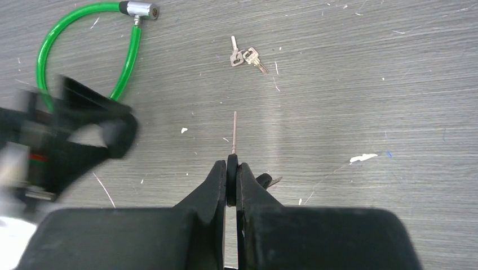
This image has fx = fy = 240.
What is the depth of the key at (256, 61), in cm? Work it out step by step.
Real span ≈ 4.0 cm
Opposite edges: (246, 51), (267, 72)
Span in the image = √((267 − 246)² + (72 − 51)²) = 30 px
Distance from the camera = focal length × real span / span in the image = 240 × 4.0 / 30 = 32.0 cm
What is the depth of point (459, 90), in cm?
25.4
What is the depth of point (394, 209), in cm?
27.2
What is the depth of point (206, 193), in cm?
9.3
